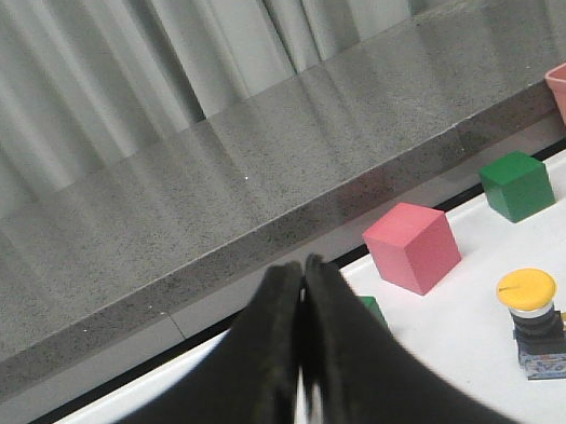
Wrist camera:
Query: Please report the distance between the lens and the spot at (351, 7).
A. 116.5 centimetres
B. 247.2 centimetres
Result: A
Query: Please report the distance between the lens and the spot at (378, 13).
A. 172.2 centimetres
B. 116.7 centimetres
C. 79.1 centimetres
Result: B
Query: Please report the distance between the lens and the spot at (392, 223).
A. 53.3 centimetres
B. 24.8 centimetres
C. 114.8 centimetres
Result: A
